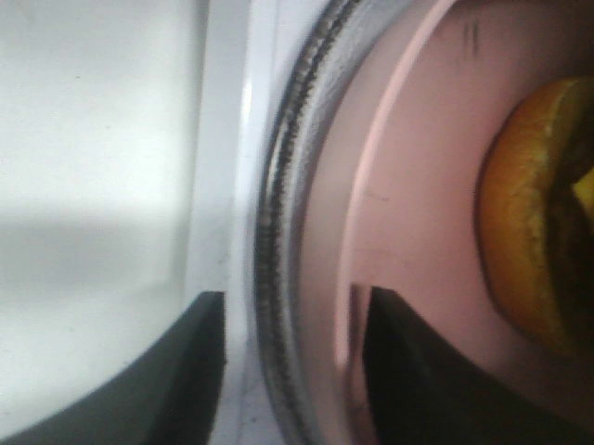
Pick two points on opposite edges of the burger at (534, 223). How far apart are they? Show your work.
Real span ≈ 8.8 cm
Opposite edges: (534, 92), (534, 340)
Span in the image = 340 - 92 = 248 px
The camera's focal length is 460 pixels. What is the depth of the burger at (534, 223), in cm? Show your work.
Depth = focal length · real span / span in the image = 460 · 8.8 / 248 = 16.3 cm
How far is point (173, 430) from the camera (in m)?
0.071
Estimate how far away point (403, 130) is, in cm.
14.4
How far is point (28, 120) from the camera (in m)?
0.137
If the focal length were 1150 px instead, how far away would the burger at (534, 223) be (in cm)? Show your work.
Depth = focal length · real span / span in the image = 1150 · 8.8 / 248 = 40.8 cm
